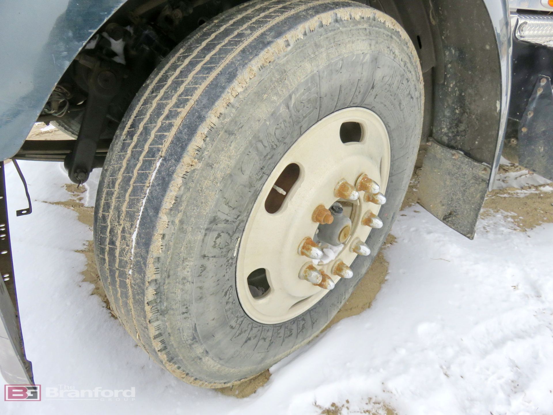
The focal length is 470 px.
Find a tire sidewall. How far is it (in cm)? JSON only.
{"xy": [247, 173], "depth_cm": 104.6}
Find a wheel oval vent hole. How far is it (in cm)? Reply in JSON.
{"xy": [282, 188], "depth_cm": 130.0}
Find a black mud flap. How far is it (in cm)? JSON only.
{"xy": [453, 188], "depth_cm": 170.4}
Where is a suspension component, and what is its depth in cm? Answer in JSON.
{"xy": [92, 119], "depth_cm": 136.5}
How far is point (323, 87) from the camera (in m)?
1.108
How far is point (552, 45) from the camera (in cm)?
156.1
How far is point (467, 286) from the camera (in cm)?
172.2
